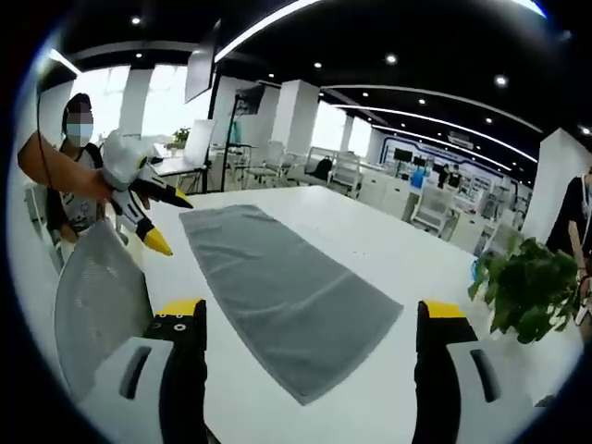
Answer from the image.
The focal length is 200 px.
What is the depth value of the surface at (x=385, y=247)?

Approx. 2.3 ft

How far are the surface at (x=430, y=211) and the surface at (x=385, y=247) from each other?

Approx. 6.8 ft

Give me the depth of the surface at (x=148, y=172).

Approx. 0.9 ft

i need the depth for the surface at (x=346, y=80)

Approx. 12.5 ft

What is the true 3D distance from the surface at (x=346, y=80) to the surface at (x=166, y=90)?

Approx. 13.8 ft

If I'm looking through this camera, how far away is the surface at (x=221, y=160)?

Approx. 7.4 ft

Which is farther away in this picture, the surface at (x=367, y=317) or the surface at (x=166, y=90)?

The surface at (x=166, y=90)

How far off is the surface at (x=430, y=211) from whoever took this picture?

Approx. 7.5 ft

